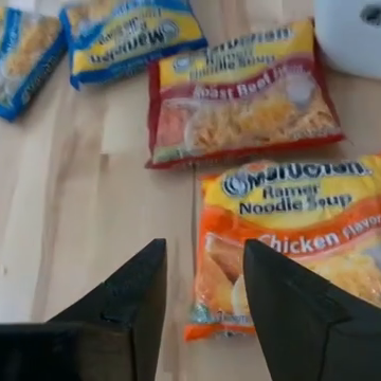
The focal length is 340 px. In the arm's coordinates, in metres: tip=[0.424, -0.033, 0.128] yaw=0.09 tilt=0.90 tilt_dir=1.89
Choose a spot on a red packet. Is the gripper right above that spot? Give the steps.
Red packet: pixel (240, 96)
Spot straight below the gripper: (241, 310)
Offset right in the picture ≈ 0.015 m
Offset up in the picture ≈ 0.150 m
Picture right, in the arm's axes = (cos(yaw), sin(yaw)) = (cos(0.09), sin(0.09)) = (0.996, 0.090)
Picture up, in the arm's axes = (-sin(yaw), cos(yaw)) = (-0.090, 0.996)
Move = offset right * picture right + offset up * picture up = 0.015 * (0.996, 0.090) + 0.150 * (-0.090, 0.996) = (0.001, 0.151) m
Target = tip + move = (0.424, -0.033) + (0.001, 0.151) = (0.425, 0.118) m
Distance to move = sqrt(0.001^2 + 0.151^2) = 0.151 m
Lined up (within 0.02 m)? 0.151 >= 0.02, so no
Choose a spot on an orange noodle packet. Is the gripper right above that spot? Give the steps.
Orange noodle packet: pixel (314, 244)
Spot straight below the gripper: (241, 310)
Offset right in the picture ≈ 0.045 m
Offset up in the picture ≈ 0.034 m
Picture right, in the arm's axes = (cos(yaw), sin(yaw)) = (cos(0.09), sin(0.09)) = (0.996, 0.090)
Picture up, in the arm's axes = (-sin(yaw), cos(yaw)) = (-0.090, 0.996)
Move = offset right * picture right + offset up * picture up = 0.045 * (0.996, 0.090) + 0.034 * (-0.090, 0.996) = (0.042, 0.038) m
Target = tip + move = (0.424, -0.033) + (0.042, 0.038) = (0.466, 0.005) m
Distance to move = sqrt(0.042^2 + 0.038^2) = 0.057 m
Lined up (within 0.02 m)? 0.057 >= 0.02, so no
